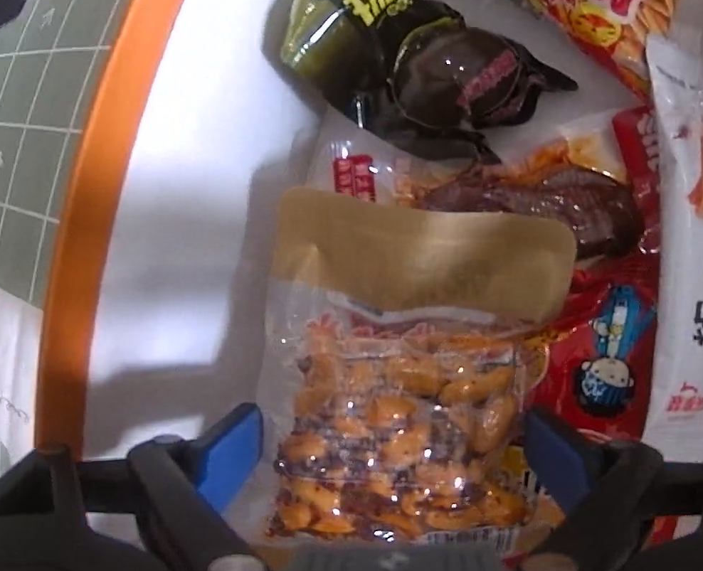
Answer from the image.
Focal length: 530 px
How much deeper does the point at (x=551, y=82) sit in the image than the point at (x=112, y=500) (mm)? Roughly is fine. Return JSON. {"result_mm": 93}
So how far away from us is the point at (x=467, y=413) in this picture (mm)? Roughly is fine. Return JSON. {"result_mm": 123}
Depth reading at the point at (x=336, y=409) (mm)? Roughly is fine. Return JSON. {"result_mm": 124}
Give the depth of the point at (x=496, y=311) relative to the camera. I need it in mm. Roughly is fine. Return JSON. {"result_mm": 137}
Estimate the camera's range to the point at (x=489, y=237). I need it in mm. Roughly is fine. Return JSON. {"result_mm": 138}
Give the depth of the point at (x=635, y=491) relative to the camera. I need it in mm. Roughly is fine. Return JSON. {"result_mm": 70}
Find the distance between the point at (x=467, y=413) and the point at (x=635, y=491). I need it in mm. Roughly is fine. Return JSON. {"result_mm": 55}
